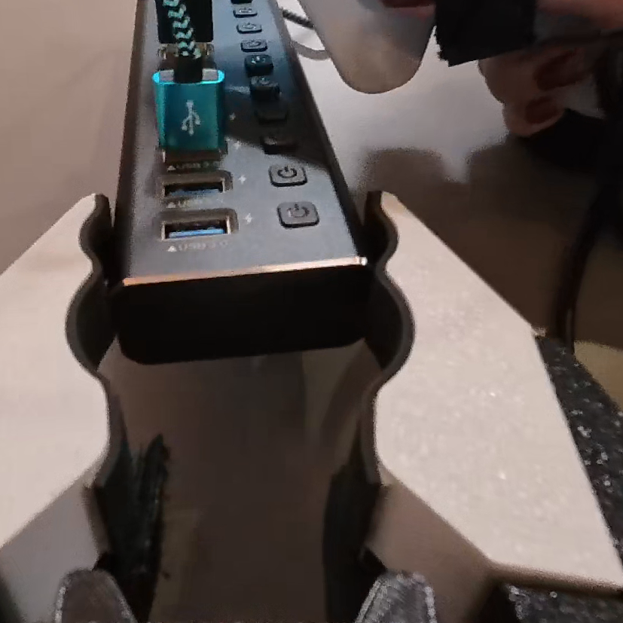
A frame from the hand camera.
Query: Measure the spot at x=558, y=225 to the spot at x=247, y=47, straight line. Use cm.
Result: around 11.5 cm
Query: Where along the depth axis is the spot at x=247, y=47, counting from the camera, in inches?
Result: around 6.2 in
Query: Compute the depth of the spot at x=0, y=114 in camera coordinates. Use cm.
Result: around 20.7 cm
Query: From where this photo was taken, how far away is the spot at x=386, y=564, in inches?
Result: around 3.1 in
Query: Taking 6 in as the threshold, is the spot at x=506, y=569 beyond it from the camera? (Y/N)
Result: N
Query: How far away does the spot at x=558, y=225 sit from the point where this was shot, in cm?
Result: around 20.4 cm
